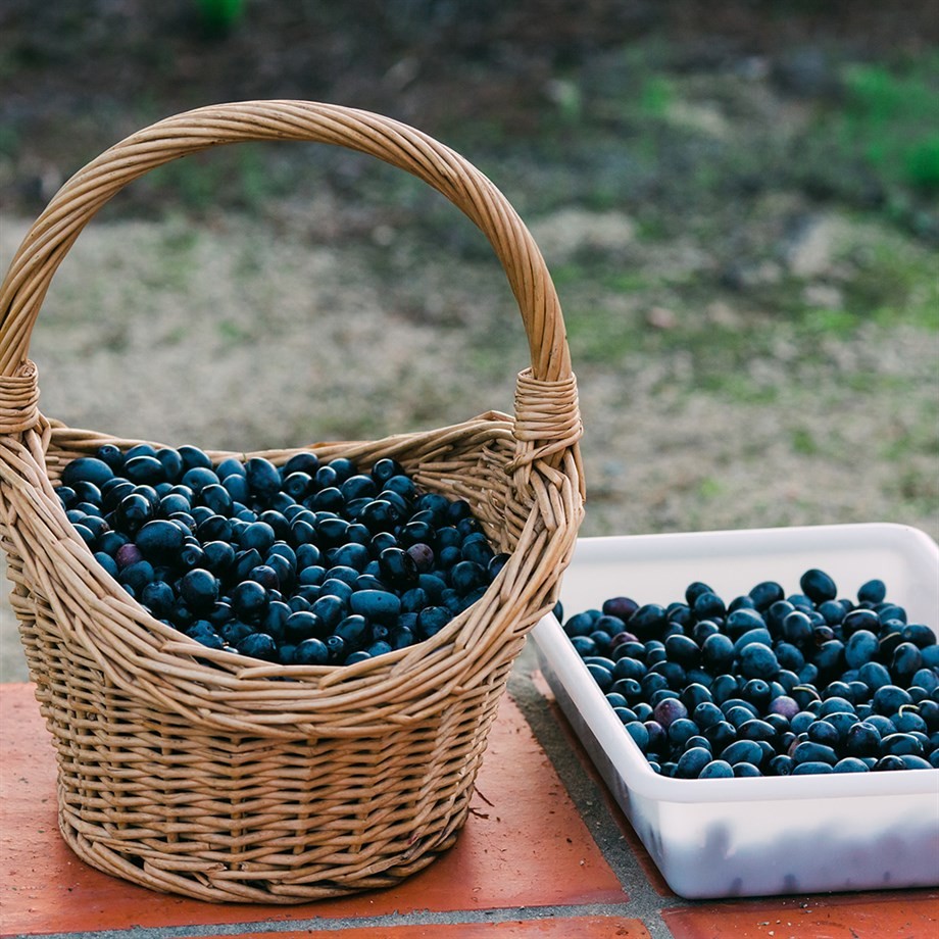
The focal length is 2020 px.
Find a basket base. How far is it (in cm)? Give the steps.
Pixel: (255, 887)
Edges: (81, 859), (454, 841)
Apparent span = sqrt((454 - 81)^2 + (859 - 841)^2) = 373 px
Physical span: about 20.0 cm
Depth = focal length * physical span / apparent span = 2020 * 20.0 / 373 = 108.3 cm
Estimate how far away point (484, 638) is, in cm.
102.2
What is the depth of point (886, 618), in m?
1.30
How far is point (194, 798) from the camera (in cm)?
104.1
